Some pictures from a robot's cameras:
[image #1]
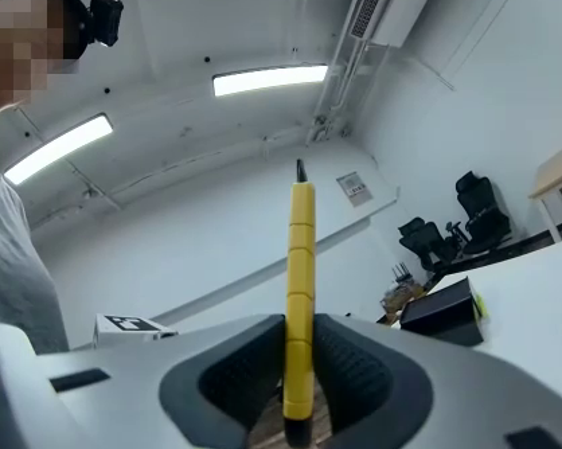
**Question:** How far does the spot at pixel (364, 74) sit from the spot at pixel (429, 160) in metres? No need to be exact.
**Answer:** I get 1.5 m.

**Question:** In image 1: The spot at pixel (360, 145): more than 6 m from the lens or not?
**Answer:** No.

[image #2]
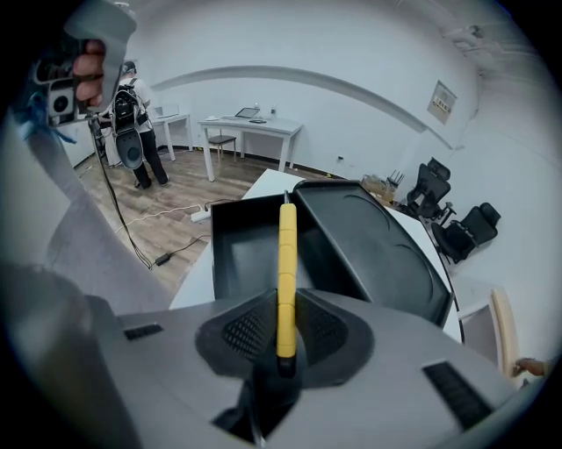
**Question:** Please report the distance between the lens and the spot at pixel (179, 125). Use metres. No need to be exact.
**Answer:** That's 1.7 m.

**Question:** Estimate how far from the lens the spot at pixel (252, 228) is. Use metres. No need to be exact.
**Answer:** It's about 0.2 m away.

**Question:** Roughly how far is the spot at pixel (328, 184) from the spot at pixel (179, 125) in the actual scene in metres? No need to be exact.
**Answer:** It's about 3.0 m.

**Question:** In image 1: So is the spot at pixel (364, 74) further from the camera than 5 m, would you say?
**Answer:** No.

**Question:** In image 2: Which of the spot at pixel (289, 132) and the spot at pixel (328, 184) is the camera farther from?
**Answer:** The spot at pixel (289, 132) is more distant.

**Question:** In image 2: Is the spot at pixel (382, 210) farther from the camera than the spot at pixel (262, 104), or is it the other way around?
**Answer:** The more distant is the spot at pixel (262, 104).

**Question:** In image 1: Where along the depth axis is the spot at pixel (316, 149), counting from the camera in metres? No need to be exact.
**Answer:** The spot at pixel (316, 149) sits about 3.0 m away.

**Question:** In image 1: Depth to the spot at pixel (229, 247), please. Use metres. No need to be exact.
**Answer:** Estimated at 2.4 m.

